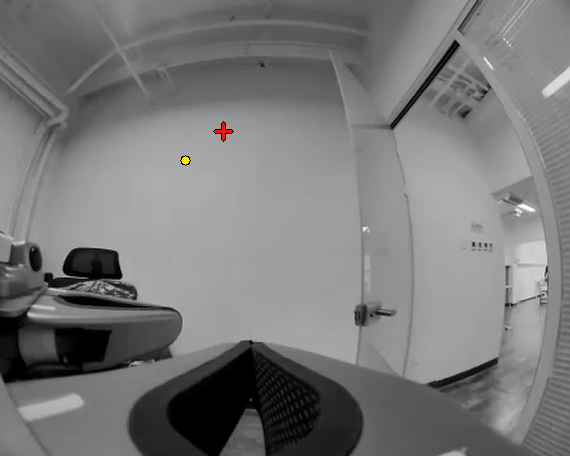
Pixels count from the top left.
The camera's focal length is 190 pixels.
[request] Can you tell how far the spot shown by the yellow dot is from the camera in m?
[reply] 1.4m from the camera.
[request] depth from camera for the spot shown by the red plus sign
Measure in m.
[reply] 1.5m.
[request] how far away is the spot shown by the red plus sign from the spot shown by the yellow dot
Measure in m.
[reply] About 0.4m, straight-line.
